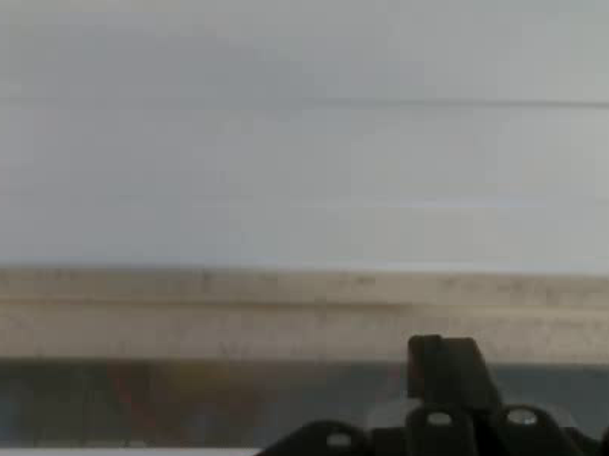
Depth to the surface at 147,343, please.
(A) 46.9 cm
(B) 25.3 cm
B

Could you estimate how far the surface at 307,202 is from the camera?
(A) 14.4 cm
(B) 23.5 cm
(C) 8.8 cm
B

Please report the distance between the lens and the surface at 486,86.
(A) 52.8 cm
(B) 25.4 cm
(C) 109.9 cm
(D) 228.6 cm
B

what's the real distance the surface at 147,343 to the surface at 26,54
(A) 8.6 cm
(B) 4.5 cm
A

